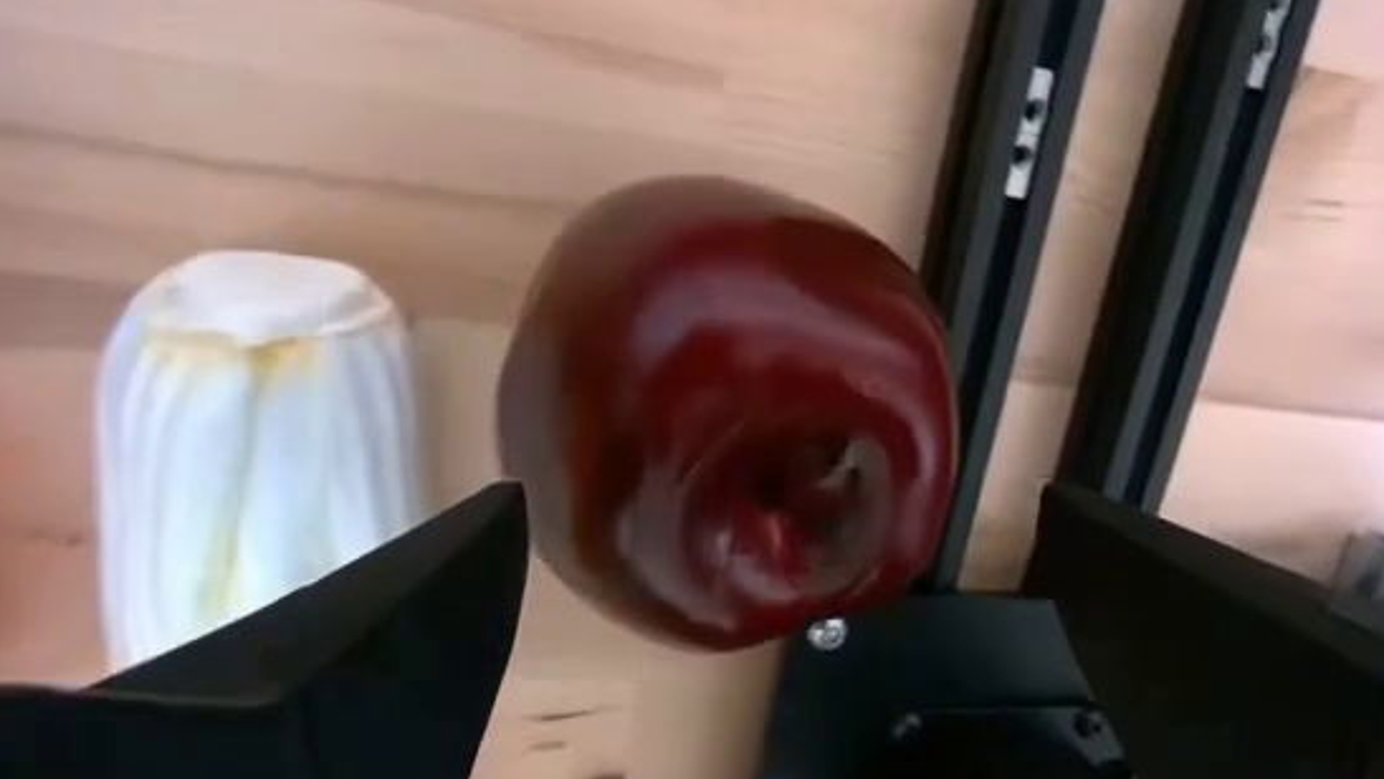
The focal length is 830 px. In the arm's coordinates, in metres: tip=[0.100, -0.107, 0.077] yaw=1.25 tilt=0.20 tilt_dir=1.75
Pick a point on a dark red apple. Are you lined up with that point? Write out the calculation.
Dark red apple: pixel (729, 408)
Spot straight below the gripper: (785, 485)
Error right in the image ≈ -0.008 m
Error up in the image ≈ 0.012 m
Image right, in the arm's axes = (cos(yaw), sin(yaw)) = (cos(1.25), sin(1.25)) = (0.315, 0.949)
Image up, in the arm's axes = (-sin(yaw), cos(yaw)) = (-0.949, 0.315)
Move = error right * image right + error up * image up = -0.008 * (0.315, 0.949) + 0.012 * (-0.949, 0.315) = (-0.014, -0.004) m
New position = tip + move = (0.100, -0.107) + (-0.014, -0.004) = (0.086, -0.111) m
Distance to move = sqrt((-0.014)^2 + (-0.004)^2) = 0.015 m
Lined up (within 0.02 m)? 0.015 < 0.02, so yes
